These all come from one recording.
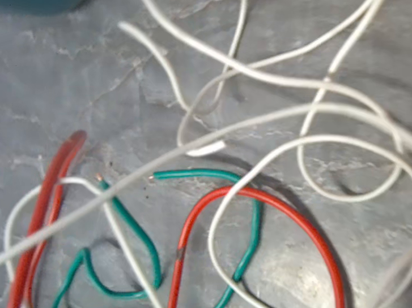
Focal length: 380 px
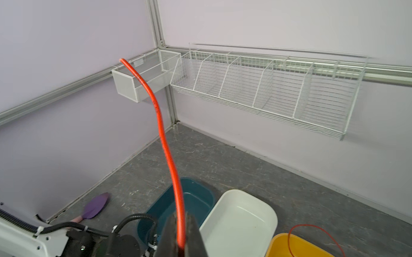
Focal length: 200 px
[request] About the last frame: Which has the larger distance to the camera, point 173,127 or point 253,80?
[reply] Point 173,127
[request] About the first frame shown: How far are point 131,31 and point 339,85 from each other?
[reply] Around 0.106 m
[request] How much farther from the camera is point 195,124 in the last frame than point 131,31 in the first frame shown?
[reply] 0.880 m
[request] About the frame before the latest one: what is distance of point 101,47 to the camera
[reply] Around 0.205 m
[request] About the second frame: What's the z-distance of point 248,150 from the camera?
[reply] Around 0.924 m
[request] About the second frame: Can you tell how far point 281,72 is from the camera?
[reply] Around 0.674 m
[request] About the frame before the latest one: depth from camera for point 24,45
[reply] Around 0.250 m
